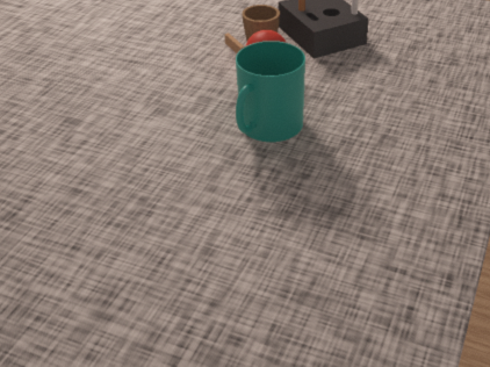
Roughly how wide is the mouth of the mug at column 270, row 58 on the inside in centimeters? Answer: 9
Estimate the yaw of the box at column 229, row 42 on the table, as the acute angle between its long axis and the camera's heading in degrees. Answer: 27
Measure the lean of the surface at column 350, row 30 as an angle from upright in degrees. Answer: 0
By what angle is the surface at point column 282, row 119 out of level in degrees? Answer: 89
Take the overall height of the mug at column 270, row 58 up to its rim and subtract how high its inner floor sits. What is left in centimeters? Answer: 10
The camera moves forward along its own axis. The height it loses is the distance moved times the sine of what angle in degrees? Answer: 40
